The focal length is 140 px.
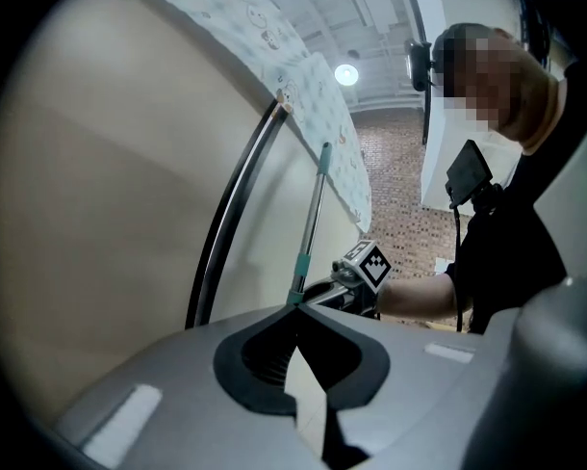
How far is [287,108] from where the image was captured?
240 mm

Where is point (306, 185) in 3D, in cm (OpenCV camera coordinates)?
(3.3, -12.8, 36.2)

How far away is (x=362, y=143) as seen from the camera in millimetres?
3161

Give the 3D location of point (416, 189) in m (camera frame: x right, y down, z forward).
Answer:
(2.499, -0.933, 2.355)

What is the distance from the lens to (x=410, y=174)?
2.462 metres

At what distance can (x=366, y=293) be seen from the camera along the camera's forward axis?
0.765ft

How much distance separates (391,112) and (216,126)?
5.336 m

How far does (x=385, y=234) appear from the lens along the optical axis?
8.114 ft

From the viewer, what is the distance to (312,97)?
0.980 ft

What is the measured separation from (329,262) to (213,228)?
1.460 feet

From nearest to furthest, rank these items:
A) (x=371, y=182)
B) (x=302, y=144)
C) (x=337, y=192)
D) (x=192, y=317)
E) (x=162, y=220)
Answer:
1. (x=162, y=220)
2. (x=192, y=317)
3. (x=302, y=144)
4. (x=337, y=192)
5. (x=371, y=182)

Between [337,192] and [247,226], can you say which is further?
[337,192]

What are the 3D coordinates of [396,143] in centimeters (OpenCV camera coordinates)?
(250.7, -222.0, 272.7)

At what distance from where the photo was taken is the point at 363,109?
3345 mm

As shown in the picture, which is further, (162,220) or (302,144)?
(302,144)

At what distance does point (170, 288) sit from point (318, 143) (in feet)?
1.466

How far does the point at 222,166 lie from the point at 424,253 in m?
3.122

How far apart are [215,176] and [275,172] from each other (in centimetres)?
12.3

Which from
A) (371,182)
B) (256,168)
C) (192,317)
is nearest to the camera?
(192,317)

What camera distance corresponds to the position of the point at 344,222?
0.607 meters

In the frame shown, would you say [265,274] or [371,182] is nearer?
[265,274]

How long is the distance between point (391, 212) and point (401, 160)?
4.458ft

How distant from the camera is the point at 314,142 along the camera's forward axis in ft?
1.111
